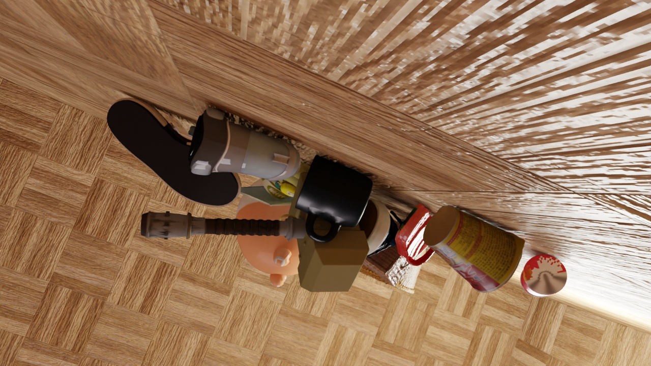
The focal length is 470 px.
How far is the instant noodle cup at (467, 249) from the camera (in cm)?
67.7
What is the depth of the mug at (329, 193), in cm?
68.6
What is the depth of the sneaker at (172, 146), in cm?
93.2
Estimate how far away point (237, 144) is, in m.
0.674
